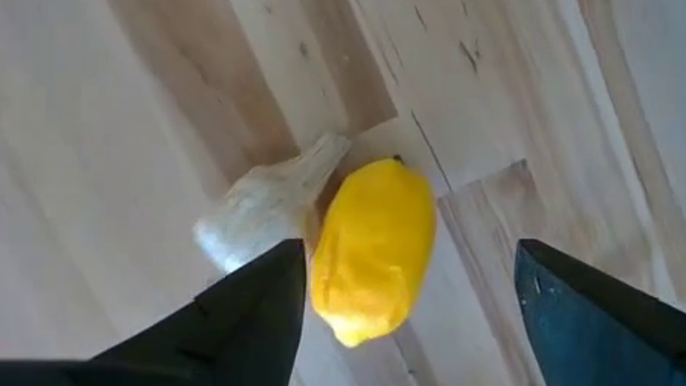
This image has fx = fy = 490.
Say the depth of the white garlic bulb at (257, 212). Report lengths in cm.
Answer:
17.6 cm from the camera.
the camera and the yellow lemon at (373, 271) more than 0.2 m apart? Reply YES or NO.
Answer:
NO.
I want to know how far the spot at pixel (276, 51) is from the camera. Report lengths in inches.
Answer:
The depth is 7.8 in.
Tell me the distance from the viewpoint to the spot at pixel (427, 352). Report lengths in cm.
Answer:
It's roughly 22.5 cm from the lens.
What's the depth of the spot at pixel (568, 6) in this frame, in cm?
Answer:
19.5 cm or so.
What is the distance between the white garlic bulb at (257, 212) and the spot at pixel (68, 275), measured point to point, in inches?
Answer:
It's about 4.0 in.
